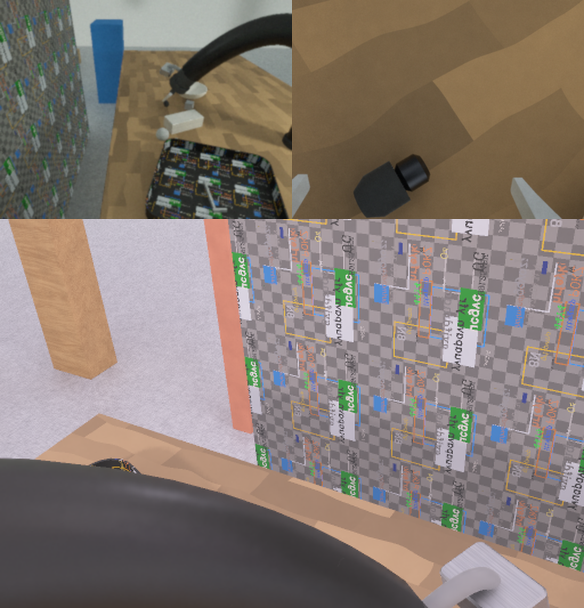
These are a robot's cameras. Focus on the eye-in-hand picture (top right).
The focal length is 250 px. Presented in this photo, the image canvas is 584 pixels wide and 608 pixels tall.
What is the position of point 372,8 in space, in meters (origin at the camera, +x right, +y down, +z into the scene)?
(-0.040, -0.061, 0.149)

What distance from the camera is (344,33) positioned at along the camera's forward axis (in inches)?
5.62

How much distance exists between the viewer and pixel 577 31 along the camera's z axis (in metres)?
0.170

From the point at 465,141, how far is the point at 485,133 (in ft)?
0.042

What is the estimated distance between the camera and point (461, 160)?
0.138 m

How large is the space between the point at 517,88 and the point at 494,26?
0.140ft

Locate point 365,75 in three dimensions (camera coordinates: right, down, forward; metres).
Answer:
(-0.041, -0.019, 0.139)

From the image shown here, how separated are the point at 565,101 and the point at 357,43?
0.425 ft

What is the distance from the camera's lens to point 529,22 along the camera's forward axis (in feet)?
0.542

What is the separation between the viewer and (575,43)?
167 mm

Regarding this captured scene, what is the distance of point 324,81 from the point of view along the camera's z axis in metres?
0.135

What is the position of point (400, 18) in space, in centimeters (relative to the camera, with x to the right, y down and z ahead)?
(-2.2, -5.5, 15.1)

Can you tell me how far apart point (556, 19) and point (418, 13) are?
91 millimetres

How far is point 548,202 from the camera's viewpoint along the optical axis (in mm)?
141

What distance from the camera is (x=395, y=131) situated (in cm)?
13.5

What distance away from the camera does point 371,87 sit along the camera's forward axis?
0.454ft
